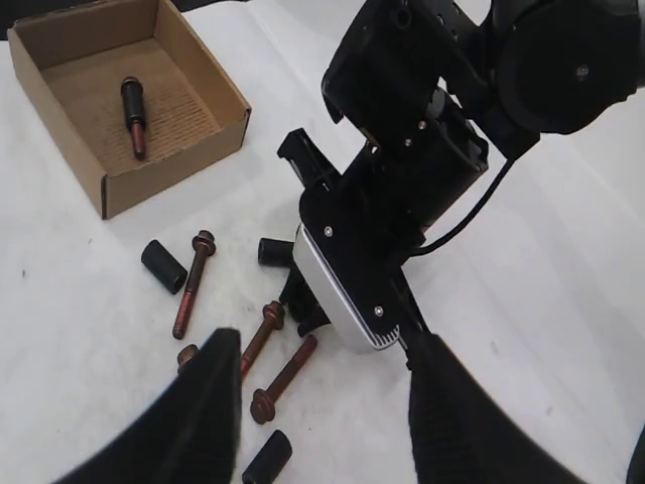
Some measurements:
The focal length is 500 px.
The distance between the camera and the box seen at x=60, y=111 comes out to 33.3 cm.
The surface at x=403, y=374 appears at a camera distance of 35.1 cm.
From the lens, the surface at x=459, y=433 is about 8.6 cm away.
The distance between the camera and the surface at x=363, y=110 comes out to 25.5 cm.
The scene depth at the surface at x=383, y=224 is 25.5 cm.
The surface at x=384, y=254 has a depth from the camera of 25.2 cm.
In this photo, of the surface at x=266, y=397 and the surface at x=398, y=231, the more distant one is the surface at x=266, y=397.
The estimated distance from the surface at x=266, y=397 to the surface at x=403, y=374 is 10.1 cm.
